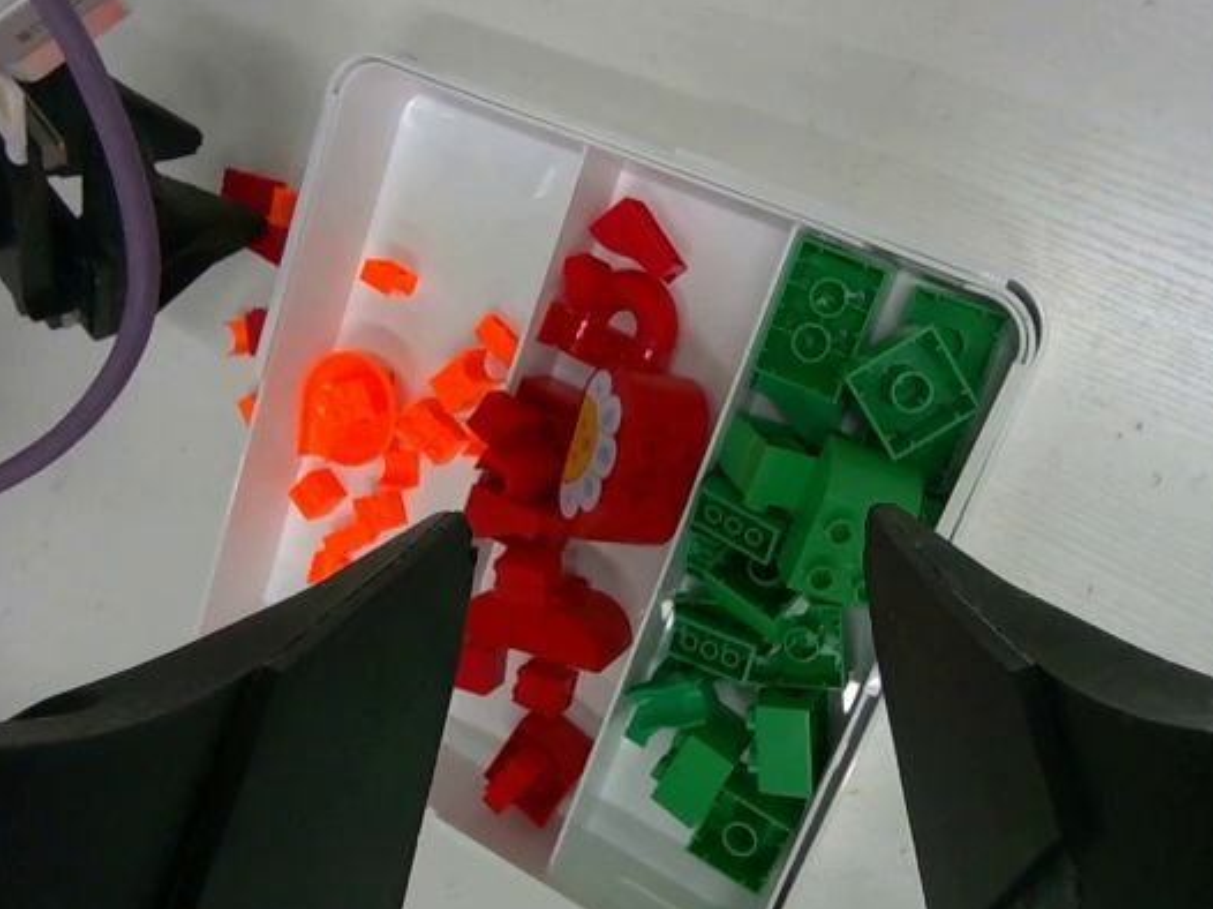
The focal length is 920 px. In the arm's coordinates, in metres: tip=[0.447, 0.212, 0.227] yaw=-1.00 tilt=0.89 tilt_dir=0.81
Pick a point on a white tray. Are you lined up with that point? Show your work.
White tray: pixel (455, 183)
Spot straight below the gripper: (816, 462)
Error right in the picture ~ -0.151 m
Error up in the picture ~ 0.109 m
Picture right, in the arm's axes = (cos(yaw), sin(yaw)) = (cos(-1.00), sin(-1.00)) = (0.540, -0.841)
Picture up, in the arm's axes = (-sin(yaw), cos(yaw)) = (0.841, 0.540)
Move = error right * picture right + error up * picture up = -0.151 * (0.540, -0.841) + 0.109 * (0.841, 0.540) = (0.010, 0.186) m
New position = tip + move = (0.447, 0.212) + (0.010, 0.186) = (0.457, 0.398) m
Length of the move = sqrt(0.010**2 + 0.186**2) = 0.186 m
Lined up (within 0.02 m)? 0.186 >= 0.02, so no
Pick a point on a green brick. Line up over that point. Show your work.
Green brick: pixel (912, 393)
Spot straight below the gripper: (816, 462)
Error right in the picture ~ 0.029 m
Error up in the picture ~ 0.022 m
Picture right, in the arm's axes = (cos(yaw), sin(yaw)) = (cos(-1.00), sin(-1.00)) = (0.540, -0.841)
Picture up, in the arm's axes = (-sin(yaw), cos(yaw)) = (0.841, 0.540)
Move = error right * picture right + error up * picture up = 0.029 * (0.540, -0.841) + 0.022 * (0.841, 0.540) = (0.034, -0.013) m
New position = tip + move = (0.447, 0.212) + (0.034, -0.013) = (0.481, 0.199) m
Length of the move = sqrt(0.034**2 + (-0.013)**2) = 0.036 m
Already lined up (within 0.02 m)? 0.036 >= 0.02, so no
